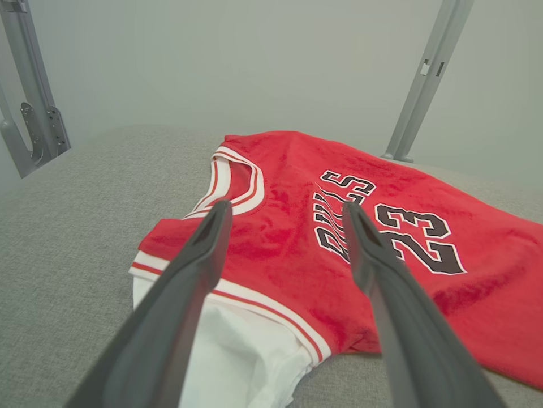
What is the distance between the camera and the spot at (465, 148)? It's 751 millimetres away.
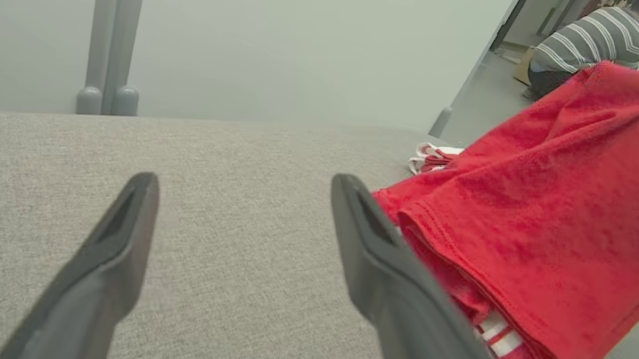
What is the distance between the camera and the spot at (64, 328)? It's 64 millimetres away.
